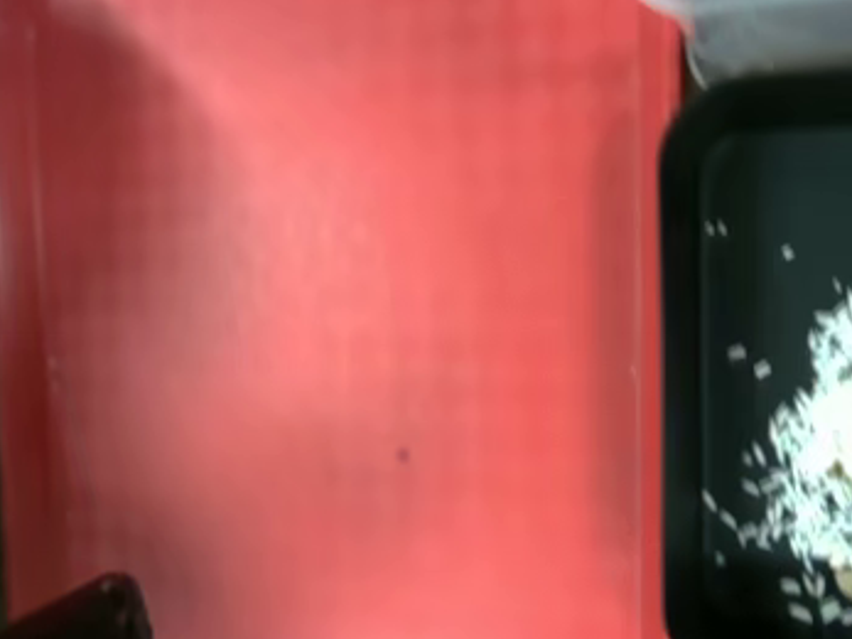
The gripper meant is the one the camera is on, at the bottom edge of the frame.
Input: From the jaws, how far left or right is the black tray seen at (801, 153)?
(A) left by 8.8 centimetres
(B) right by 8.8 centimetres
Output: B
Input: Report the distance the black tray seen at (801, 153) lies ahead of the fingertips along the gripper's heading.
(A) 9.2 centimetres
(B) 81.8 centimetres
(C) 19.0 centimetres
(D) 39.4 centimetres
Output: C
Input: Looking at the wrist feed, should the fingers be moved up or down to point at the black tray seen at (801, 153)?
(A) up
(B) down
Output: A
